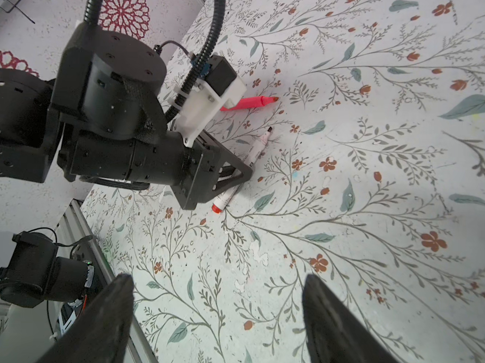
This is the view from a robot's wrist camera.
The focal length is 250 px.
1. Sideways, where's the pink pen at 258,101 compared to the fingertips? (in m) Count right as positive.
0.065
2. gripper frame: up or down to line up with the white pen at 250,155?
down
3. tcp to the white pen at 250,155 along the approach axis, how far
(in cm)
24.1
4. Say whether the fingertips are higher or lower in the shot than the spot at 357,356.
higher
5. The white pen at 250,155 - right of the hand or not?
yes
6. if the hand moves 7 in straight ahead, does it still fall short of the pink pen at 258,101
yes
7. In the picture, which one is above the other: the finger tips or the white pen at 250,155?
the white pen at 250,155
